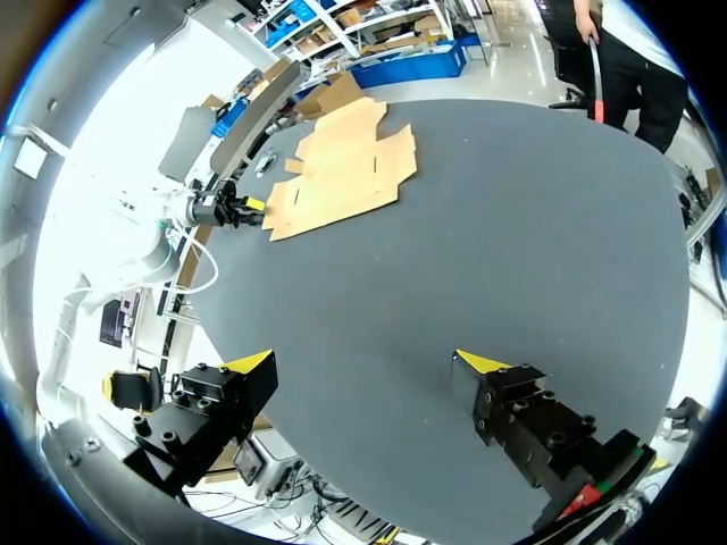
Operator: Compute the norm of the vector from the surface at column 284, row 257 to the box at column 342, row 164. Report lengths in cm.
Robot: 22 cm
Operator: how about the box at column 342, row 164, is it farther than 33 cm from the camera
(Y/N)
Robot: Y
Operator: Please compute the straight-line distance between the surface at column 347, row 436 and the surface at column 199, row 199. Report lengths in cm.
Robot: 57 cm
